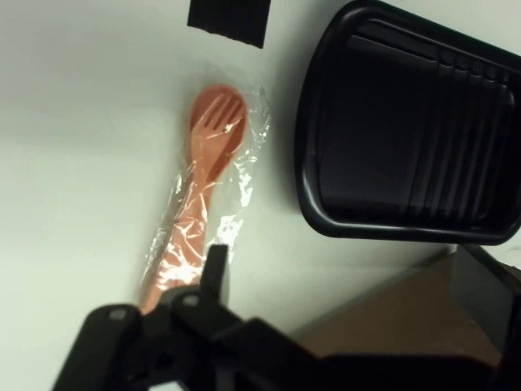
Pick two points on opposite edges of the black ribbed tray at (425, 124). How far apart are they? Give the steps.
True span ≈ 15.4 cm
Edges: (410, 239), (435, 24)
Apparent span = √((435 - 410)² + (239 - 24)²) = 216 px
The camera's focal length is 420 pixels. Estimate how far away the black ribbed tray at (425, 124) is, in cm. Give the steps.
Depth = focal length · true span / apparent span = 420 · 15.4 / 216 = 29.9 cm
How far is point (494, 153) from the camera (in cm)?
37.1
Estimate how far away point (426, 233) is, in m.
0.323
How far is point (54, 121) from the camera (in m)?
0.224
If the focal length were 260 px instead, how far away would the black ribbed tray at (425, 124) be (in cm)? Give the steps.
Depth = focal length · true span / apparent span = 260 · 15.4 / 216 = 18.5 cm
